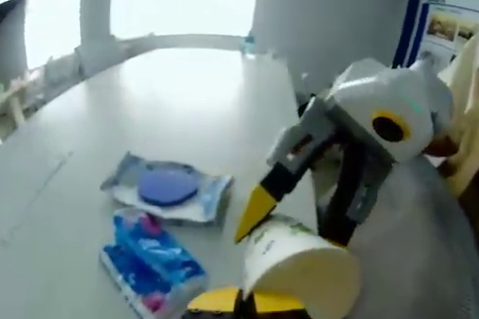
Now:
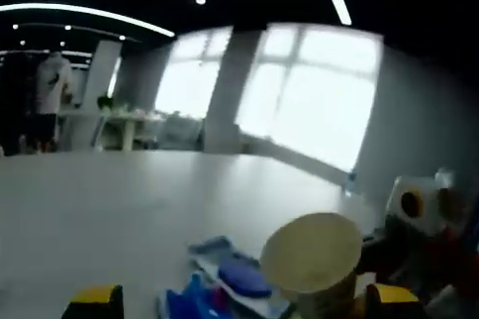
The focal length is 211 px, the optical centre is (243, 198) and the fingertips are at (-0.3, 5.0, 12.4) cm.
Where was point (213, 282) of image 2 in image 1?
[137, 212]
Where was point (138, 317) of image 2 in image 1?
[98, 291]
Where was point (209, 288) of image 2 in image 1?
[137, 221]
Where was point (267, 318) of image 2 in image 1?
[204, 220]
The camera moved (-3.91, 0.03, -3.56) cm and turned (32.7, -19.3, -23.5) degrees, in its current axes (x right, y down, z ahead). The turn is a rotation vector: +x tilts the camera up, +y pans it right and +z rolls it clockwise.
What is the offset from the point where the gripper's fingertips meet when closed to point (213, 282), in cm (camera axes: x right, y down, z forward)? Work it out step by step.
In image 1: (137, 212)
Lens distortion: too large to triangulate
Depth ~ 32.6 cm
Right of the camera ~ -5.0 cm
Down from the camera ~ 13.9 cm
Offset = (right, down, depth) - fingertips = (-5.0, 13.9, 32.6) - (-0.3, 5.0, 12.4) = (-4.7, 8.9, 20.2) cm
Between the fingers? no
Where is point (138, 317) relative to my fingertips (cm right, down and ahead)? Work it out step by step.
In image 1: (98, 291)
Lens distortion: too large to triangulate
Depth ~ 22.2 cm
Right of the camera ~ -14.0 cm
Down from the camera ~ 15.9 cm
Offset = (right, down, depth) - fingertips = (-14.0, 15.9, 22.2) - (-0.3, 5.0, 12.4) = (-13.7, 10.9, 9.8) cm
Between the fingers? no
